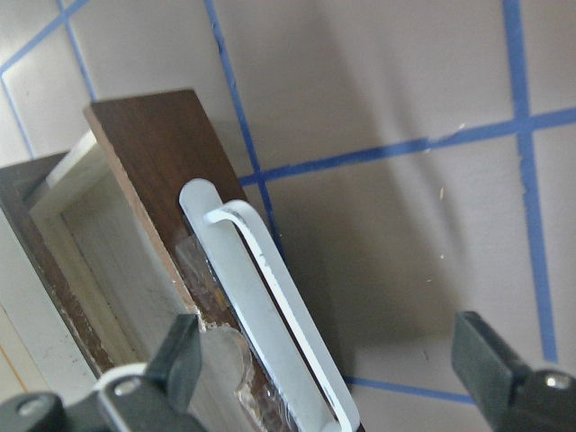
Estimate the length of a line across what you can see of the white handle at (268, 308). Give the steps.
Real size: about 3.7 cm
Edges: (241, 322), (298, 293)
Size in the image = sqrt((298 - 241)^2 + (322 - 293)^2) = 64 px
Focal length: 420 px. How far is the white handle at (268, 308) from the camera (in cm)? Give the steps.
Distance from the camera = focal length * real size / size in the image = 420 * 3.7 / 64 = 24.3 cm
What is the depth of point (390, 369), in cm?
41.8
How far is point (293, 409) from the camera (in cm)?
25.1
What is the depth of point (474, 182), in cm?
30.8
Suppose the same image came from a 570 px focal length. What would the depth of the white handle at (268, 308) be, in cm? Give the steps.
Distance from the camera = focal length * real size / size in the image = 570 * 3.7 / 64 = 33.0 cm
